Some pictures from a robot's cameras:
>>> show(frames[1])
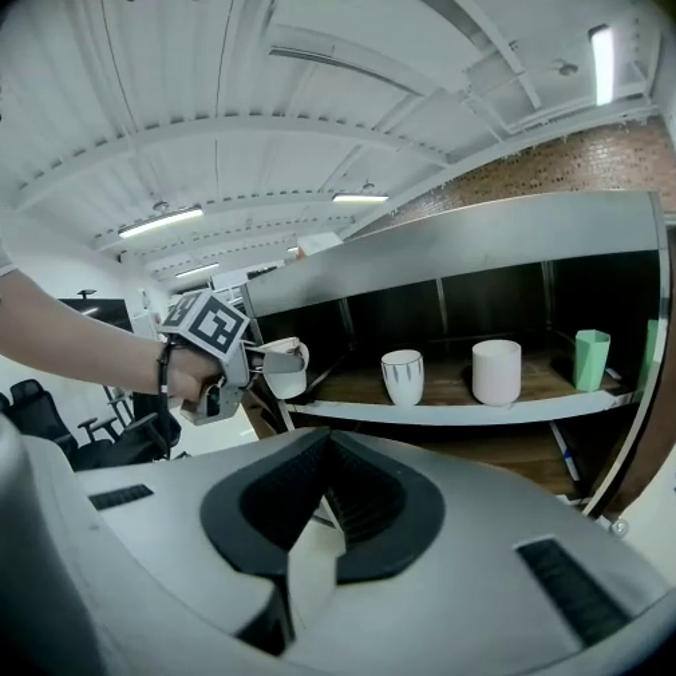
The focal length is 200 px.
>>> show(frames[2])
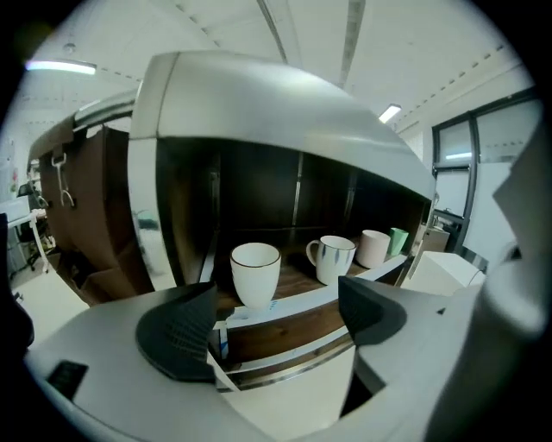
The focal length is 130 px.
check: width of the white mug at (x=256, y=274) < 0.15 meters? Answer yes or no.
yes
